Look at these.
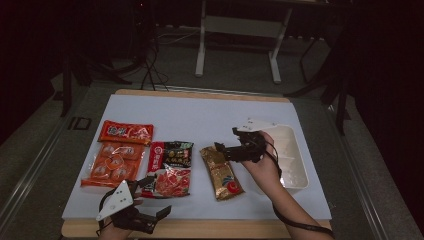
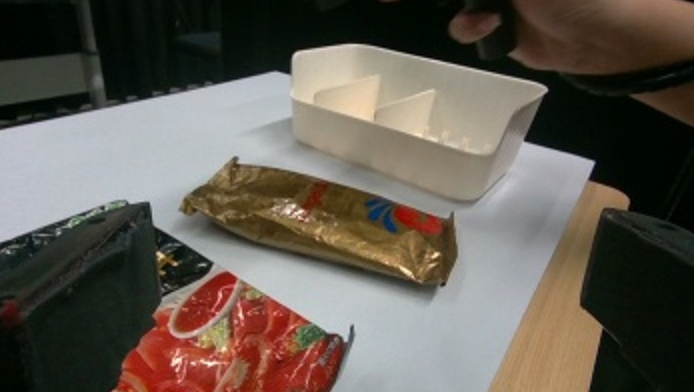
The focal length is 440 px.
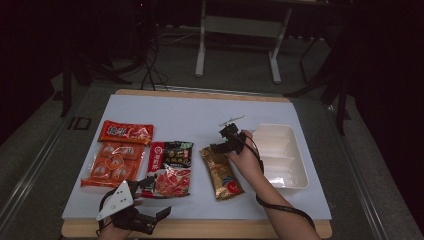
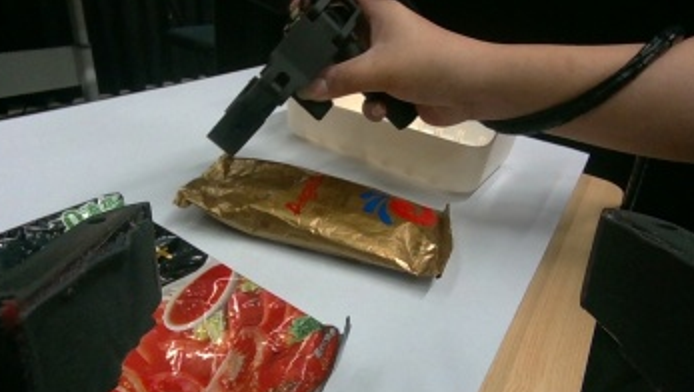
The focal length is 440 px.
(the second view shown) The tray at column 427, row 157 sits 39 cm from the camera.
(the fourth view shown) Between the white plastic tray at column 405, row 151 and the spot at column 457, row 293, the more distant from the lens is the white plastic tray at column 405, row 151.
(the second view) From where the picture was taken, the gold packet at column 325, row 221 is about 30 cm away.
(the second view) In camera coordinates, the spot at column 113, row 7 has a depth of 213 cm.
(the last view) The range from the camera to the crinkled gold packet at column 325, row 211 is 31 cm.
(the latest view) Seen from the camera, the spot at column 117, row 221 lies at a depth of 8 cm.
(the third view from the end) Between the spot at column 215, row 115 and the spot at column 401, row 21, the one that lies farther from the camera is the spot at column 401, row 21.
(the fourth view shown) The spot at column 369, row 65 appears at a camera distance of 30 cm.
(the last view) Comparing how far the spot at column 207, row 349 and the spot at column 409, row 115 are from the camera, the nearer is the spot at column 207, row 349.
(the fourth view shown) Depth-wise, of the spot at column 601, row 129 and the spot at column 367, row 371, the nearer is the spot at column 367, row 371.
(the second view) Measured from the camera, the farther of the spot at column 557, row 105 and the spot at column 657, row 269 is the spot at column 557, row 105.
